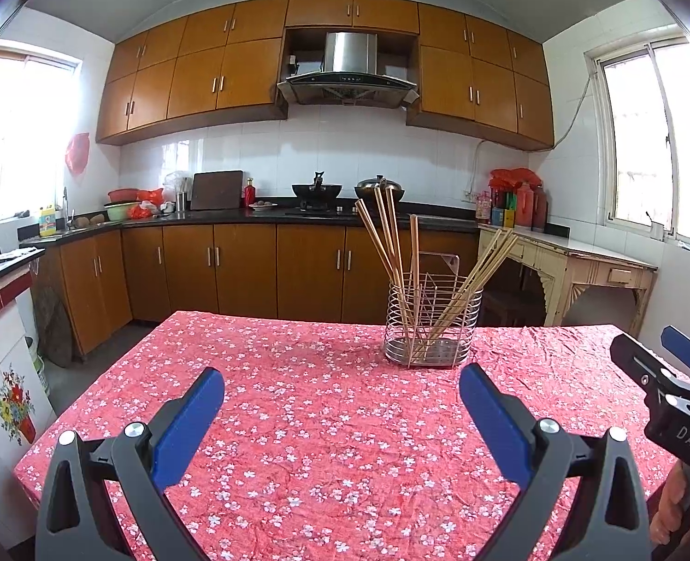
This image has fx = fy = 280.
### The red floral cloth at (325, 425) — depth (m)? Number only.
0.30

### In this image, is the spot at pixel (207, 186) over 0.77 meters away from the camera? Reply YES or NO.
YES

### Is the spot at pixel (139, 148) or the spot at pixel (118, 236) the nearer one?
spot at pixel (118, 236)

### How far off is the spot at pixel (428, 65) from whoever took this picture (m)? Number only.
1.41

